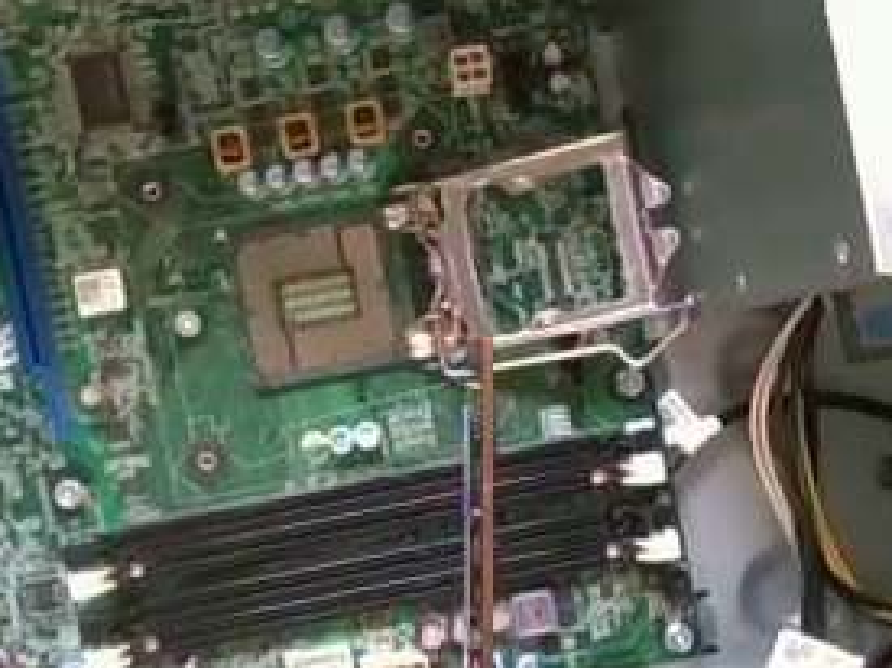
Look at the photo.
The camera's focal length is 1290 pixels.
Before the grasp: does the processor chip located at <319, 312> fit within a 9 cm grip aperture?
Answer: Yes.
